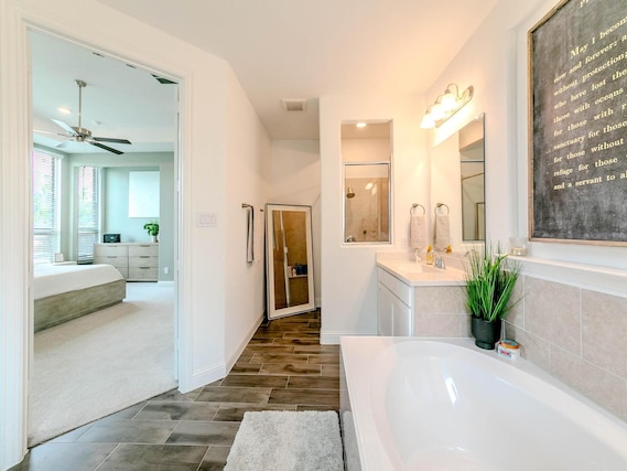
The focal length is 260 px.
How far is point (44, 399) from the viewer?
71.0 inches

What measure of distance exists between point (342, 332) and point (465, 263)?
1.42 meters

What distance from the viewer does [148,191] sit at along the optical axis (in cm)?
617

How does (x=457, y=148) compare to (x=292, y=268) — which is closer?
(x=457, y=148)

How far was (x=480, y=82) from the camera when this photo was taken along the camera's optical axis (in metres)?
1.78

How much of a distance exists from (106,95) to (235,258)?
109 inches

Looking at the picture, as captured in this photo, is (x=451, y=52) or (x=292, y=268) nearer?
(x=451, y=52)

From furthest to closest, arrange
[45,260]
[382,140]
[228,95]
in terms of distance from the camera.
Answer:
[45,260], [382,140], [228,95]

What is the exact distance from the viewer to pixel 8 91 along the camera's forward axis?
131 cm

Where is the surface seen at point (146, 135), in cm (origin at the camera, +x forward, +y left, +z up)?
(467, 299, 179)

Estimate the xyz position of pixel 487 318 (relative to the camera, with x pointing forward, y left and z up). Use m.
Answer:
(1.48, -0.99, -0.47)

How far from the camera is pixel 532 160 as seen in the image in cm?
133

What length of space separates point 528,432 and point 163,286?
598cm

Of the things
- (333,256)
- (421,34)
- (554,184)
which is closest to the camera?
(554,184)

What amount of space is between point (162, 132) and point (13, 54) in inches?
143

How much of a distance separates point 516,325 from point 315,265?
2.92 meters

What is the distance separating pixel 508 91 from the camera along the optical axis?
1.51 m

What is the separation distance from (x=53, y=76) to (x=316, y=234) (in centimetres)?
355

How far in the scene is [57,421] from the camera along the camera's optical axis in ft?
5.27

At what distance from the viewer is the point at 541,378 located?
3.78 feet

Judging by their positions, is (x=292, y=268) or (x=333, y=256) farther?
(x=292, y=268)

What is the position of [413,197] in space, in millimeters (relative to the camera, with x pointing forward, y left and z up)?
(2712, -1045, 391)

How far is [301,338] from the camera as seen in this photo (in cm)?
292
